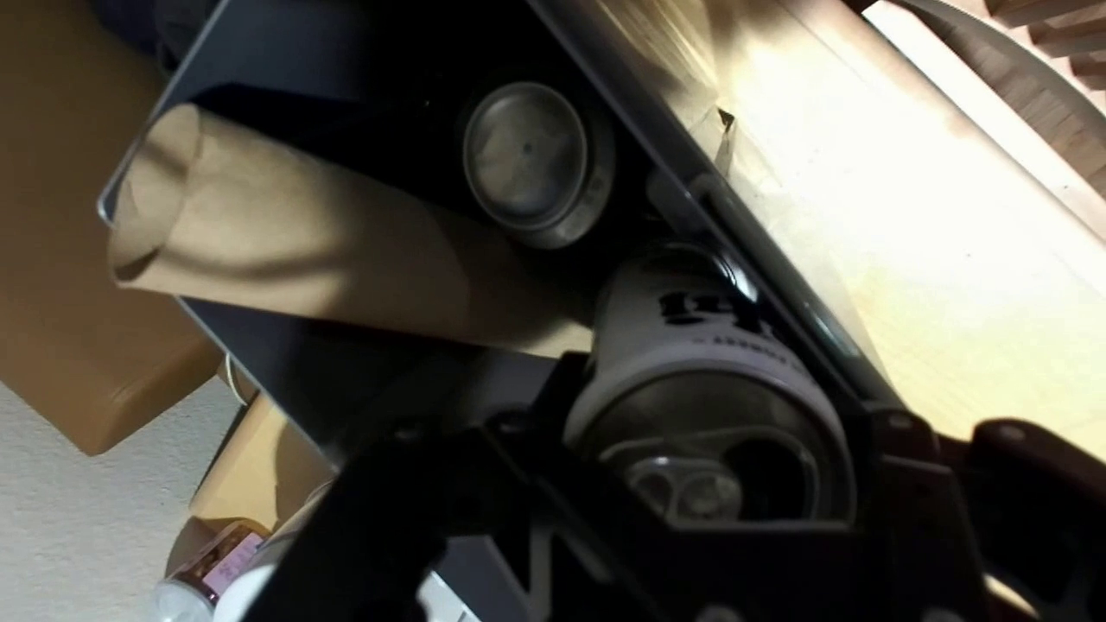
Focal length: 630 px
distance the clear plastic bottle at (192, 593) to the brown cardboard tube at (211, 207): 705 mm
